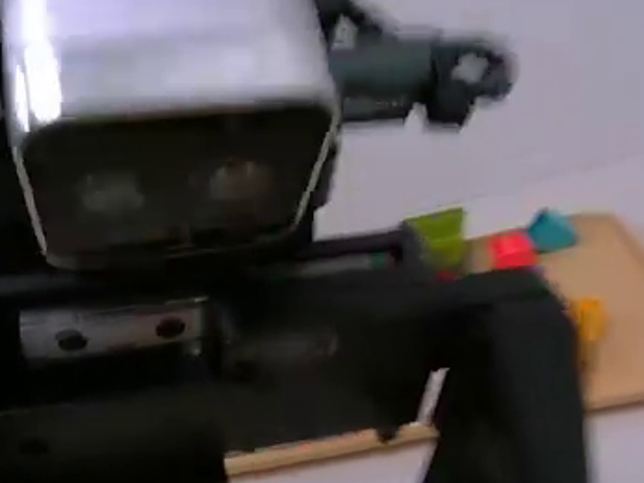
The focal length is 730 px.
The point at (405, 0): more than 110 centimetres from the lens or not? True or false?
false
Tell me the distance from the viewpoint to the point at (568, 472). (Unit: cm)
About 13.0 centimetres.
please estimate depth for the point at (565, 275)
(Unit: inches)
About 25.1 inches from the camera.
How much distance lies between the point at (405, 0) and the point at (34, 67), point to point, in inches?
Around 28.3 inches, point to point.
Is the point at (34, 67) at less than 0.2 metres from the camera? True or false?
true
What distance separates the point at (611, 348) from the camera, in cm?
Roughly 53.4 centimetres.
